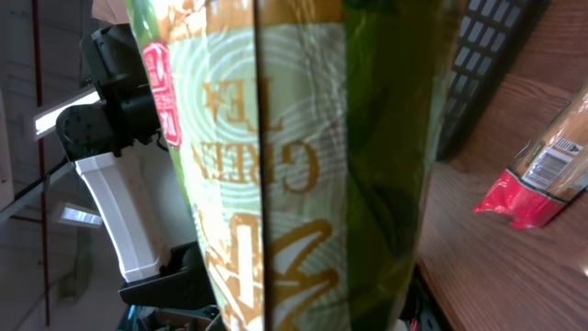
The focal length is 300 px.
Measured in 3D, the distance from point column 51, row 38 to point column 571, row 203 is 488 centimeters.
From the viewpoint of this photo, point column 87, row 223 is 412 centimeters away.
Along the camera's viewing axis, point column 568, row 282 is 33 centimeters out.
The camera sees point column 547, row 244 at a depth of 36 centimeters.
